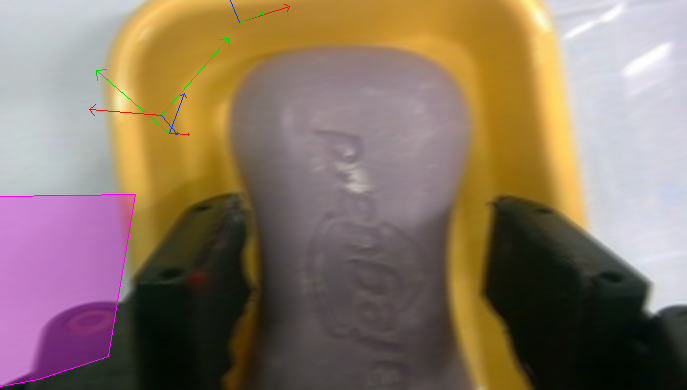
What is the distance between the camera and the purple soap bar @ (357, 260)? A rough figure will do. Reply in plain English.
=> Approximately 8 centimetres.
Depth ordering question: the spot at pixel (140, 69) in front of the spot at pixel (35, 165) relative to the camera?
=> Yes.
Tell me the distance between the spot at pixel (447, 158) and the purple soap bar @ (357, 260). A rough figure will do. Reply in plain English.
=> Roughly 2 centimetres in a straight line.
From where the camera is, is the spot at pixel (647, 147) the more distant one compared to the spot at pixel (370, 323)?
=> Yes.
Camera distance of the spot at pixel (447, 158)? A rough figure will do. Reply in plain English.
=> It's 8 centimetres away.
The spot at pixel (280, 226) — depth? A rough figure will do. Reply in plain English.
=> Approximately 8 centimetres.
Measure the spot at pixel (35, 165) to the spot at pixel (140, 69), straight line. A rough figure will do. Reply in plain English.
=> About 5 centimetres, straight-line.
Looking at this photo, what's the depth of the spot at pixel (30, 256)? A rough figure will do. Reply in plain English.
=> The spot at pixel (30, 256) sits about 12 centimetres away.
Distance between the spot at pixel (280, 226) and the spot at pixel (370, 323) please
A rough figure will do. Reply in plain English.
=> Somewhere around 2 centimetres.
